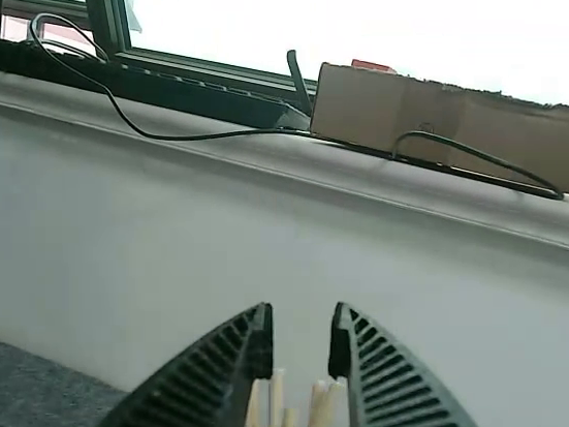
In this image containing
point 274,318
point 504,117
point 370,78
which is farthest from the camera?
point 274,318

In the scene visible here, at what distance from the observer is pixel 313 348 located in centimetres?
38.1

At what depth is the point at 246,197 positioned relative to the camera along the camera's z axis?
14.85 inches

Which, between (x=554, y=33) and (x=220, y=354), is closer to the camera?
(x=220, y=354)

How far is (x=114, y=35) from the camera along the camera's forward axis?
79.0cm

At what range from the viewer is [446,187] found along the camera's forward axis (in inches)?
11.40

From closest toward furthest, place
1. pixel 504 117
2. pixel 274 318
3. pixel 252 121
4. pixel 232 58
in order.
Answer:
pixel 504 117 < pixel 252 121 < pixel 274 318 < pixel 232 58

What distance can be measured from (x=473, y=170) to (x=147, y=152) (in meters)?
0.260

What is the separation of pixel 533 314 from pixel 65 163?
1.324 feet

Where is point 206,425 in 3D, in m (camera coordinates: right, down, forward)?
(-0.014, 0.038, 0.084)

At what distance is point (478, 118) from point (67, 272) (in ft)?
1.261

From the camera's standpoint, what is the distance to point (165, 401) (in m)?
0.088

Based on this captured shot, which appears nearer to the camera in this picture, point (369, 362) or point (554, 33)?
point (369, 362)

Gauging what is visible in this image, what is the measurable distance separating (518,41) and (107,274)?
56.0cm

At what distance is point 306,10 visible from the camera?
2.229 ft

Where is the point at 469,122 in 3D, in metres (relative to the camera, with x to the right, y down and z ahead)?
(0.113, -0.055, 0.281)

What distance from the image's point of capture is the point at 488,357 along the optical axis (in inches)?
13.15

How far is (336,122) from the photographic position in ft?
1.044

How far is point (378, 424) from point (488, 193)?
232mm

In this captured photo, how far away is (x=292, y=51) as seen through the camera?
2.072 feet

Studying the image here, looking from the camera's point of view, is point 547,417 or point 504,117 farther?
point 547,417

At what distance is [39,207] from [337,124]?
301 mm

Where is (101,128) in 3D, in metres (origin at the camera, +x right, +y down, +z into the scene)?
(-0.144, -0.067, 0.379)
